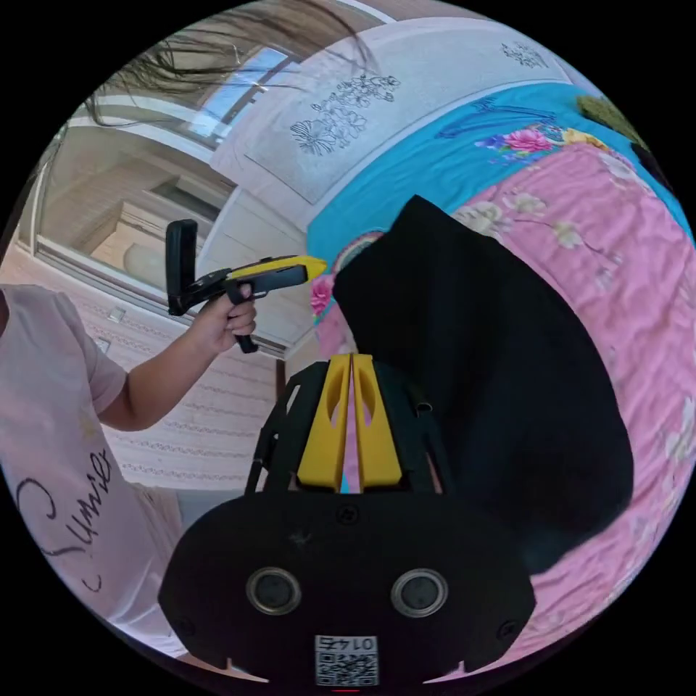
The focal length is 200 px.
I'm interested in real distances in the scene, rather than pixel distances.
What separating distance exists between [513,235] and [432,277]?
20.0 centimetres

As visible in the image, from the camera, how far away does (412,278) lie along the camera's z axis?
343 millimetres

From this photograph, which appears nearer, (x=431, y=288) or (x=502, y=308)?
(x=502, y=308)

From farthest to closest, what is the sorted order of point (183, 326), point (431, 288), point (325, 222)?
point (183, 326)
point (325, 222)
point (431, 288)

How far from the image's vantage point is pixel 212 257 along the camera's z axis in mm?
1033

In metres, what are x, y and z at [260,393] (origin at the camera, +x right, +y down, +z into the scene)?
(-0.823, 0.326, 1.759)

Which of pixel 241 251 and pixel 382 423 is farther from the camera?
pixel 241 251

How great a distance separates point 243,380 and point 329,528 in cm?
189.3

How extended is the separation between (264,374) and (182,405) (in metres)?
0.827

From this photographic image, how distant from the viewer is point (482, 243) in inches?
10.53

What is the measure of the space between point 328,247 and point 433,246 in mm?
505

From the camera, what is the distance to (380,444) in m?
0.070

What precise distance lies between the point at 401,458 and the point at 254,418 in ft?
5.958

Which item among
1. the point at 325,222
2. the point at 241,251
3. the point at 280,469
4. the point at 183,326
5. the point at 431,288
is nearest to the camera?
the point at 280,469

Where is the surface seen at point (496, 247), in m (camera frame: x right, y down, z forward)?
(0.238, -0.178, 0.250)

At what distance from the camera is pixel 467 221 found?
1.147 ft

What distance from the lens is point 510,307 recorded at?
0.722 feet

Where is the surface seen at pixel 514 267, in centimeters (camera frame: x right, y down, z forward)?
(24.3, -13.2, 22.3)

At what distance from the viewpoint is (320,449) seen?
6.7 cm

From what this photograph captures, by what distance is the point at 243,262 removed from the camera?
3.687 ft

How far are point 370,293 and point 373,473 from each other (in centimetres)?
38.5

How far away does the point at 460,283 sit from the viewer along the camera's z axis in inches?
10.98

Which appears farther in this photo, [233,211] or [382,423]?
[233,211]
